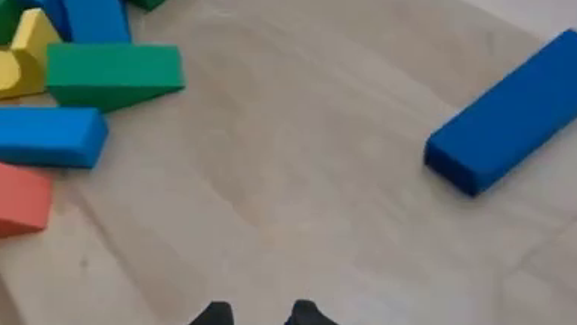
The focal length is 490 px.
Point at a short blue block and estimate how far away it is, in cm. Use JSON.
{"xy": [23, 135], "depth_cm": 22.6}
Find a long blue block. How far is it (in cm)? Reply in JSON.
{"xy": [547, 92], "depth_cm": 16.8}
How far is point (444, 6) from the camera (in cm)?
21.8
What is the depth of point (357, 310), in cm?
16.4
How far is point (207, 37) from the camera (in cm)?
24.8
